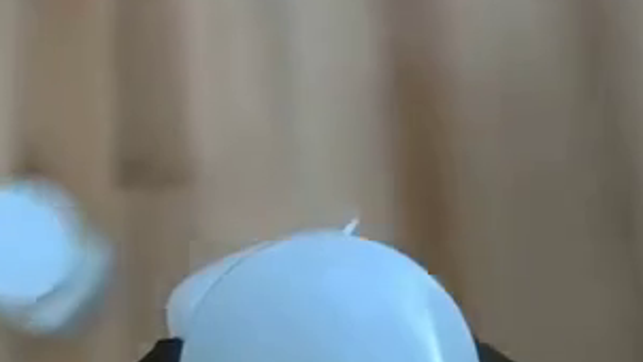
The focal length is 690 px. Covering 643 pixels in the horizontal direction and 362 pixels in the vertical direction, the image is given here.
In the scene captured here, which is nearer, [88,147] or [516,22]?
[88,147]

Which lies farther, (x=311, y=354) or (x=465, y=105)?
(x=465, y=105)

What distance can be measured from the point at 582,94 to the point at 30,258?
288 millimetres

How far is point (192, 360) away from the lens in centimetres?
8.7

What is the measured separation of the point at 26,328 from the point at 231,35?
16.9 cm

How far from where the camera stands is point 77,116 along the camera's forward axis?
313mm

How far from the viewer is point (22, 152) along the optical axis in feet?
0.990

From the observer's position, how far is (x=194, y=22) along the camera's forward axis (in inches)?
13.42

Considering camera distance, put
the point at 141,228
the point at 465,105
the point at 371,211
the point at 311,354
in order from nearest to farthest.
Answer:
1. the point at 311,354
2. the point at 141,228
3. the point at 371,211
4. the point at 465,105

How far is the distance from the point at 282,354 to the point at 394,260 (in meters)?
0.020

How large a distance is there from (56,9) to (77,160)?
7.7cm

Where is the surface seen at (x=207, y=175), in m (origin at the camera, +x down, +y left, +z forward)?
(-0.002, 0.053, 0.318)

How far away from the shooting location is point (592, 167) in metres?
0.366

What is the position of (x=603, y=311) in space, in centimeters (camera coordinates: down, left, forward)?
(6.3, -13.3, 34.3)

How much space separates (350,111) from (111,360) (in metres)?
0.163

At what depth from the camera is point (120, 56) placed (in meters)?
0.327

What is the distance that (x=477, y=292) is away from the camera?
1.086 feet

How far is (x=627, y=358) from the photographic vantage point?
33.8 cm

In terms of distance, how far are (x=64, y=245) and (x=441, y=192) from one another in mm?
191

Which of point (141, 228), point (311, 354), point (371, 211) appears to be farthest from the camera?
point (371, 211)

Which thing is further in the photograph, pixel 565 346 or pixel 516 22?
pixel 516 22

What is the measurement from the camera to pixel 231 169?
1.056 ft

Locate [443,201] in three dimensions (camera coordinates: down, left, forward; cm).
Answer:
(1.1, -5.7, 34.2)
